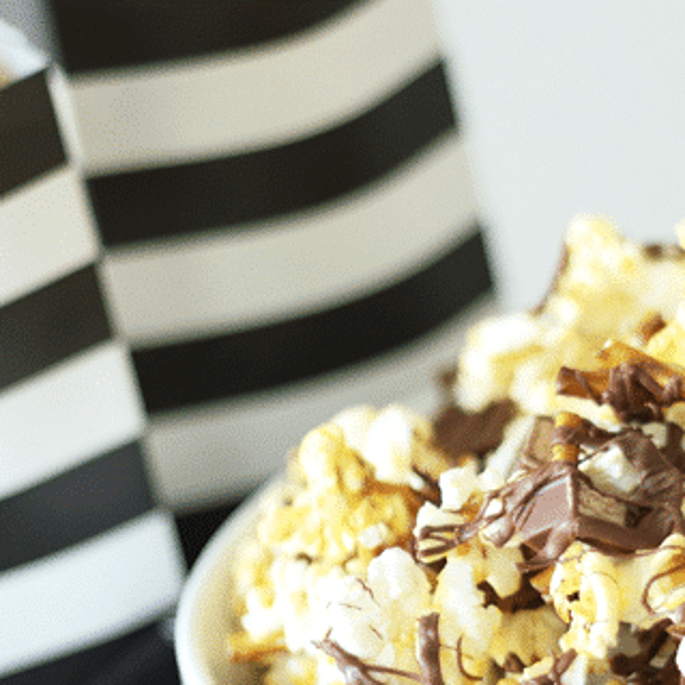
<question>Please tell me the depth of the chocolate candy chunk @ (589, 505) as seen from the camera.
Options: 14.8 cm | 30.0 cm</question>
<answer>30.0 cm</answer>
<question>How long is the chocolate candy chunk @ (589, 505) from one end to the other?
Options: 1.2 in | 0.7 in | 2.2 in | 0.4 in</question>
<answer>1.2 in</answer>
